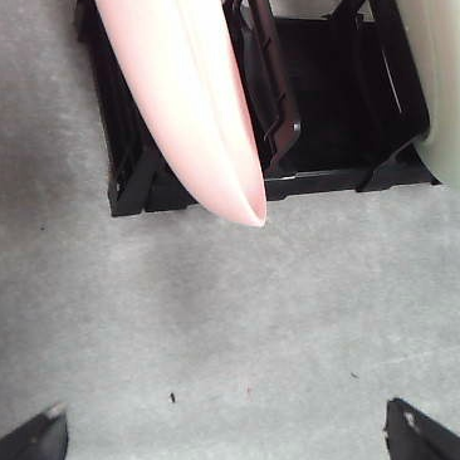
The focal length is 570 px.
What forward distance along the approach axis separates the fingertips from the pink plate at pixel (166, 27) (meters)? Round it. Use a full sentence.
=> Along where the gripper points, the separation between its tips and the pink plate at pixel (166, 27) is 0.09 meters.
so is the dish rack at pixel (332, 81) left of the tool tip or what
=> No
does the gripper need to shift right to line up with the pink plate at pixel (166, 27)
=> No
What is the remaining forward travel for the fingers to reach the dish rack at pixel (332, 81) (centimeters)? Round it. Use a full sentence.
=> Projected onto the approach axis, the distance from the fingertips to the dish rack at pixel (332, 81) comes to 29 centimeters.
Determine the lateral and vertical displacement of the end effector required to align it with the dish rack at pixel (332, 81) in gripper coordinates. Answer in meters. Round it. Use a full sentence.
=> The alignment correction needed for the dish rack at pixel (332, 81) in gripper coordinates is 0.07 meters right and 0.06 meters up.
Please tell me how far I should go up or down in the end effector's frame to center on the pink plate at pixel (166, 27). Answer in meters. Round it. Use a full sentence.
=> The up/down move of the end effector in its own frame that lines it up with the pink plate at pixel (166, 27) is 0.08 meters up.
